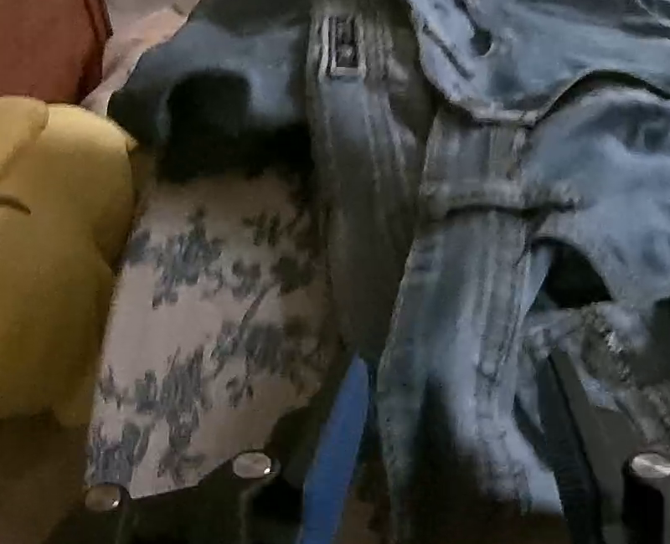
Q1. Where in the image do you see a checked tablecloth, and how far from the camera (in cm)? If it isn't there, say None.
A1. None

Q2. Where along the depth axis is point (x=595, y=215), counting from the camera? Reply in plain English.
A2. It's about 16.6 cm away.

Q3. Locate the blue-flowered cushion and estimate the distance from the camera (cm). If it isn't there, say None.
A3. (x=215, y=285), 21.6 cm

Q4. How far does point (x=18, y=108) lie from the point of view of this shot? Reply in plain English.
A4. It's 43.7 cm away.

